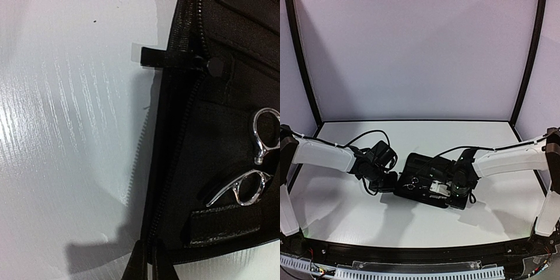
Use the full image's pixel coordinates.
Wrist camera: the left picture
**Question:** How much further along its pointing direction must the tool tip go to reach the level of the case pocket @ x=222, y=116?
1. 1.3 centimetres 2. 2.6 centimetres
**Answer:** 2

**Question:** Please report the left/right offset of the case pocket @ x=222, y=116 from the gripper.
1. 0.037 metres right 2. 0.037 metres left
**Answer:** 1

